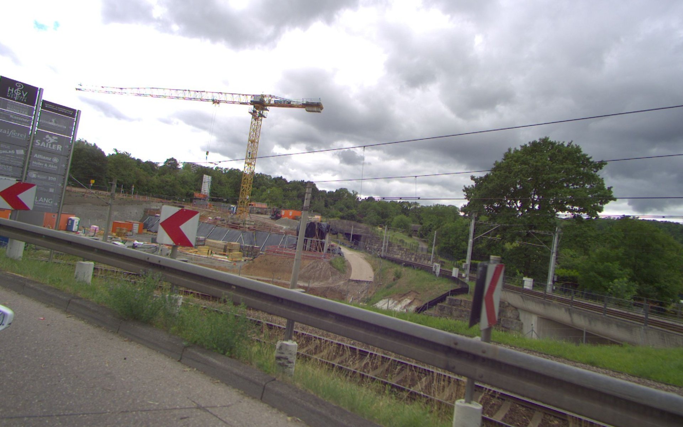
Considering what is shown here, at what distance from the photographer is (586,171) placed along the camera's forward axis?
43.1 metres

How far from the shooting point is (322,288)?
43.5 m

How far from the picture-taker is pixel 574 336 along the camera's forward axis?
25.3 metres

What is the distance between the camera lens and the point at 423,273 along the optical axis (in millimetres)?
40178

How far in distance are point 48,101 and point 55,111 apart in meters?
0.21

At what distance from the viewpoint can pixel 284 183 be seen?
663 inches

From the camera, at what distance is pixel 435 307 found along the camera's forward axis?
3072 cm

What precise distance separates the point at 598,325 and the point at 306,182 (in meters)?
18.9

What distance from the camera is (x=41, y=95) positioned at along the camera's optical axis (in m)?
7.47

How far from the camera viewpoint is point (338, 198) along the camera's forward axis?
33.8 ft

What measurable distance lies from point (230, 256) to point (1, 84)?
44.4 m

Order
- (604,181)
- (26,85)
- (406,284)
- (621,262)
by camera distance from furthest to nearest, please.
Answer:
(621,262), (604,181), (406,284), (26,85)

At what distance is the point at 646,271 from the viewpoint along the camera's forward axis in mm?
47555

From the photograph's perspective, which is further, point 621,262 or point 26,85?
point 621,262

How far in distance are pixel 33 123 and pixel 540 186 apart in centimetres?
5126

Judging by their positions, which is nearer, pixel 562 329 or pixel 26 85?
pixel 26 85

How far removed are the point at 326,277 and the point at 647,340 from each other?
109ft

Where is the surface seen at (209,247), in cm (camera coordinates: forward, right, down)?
(5345, -2031, 352)

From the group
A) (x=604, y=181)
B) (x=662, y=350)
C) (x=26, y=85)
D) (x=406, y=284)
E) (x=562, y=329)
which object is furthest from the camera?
(x=604, y=181)

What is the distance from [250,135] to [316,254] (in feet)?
122

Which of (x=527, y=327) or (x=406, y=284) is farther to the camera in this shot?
(x=406, y=284)

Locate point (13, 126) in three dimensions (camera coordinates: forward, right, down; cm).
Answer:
(722, -678, -191)

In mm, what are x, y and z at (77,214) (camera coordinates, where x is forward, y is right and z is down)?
(65260, -49493, -1498)
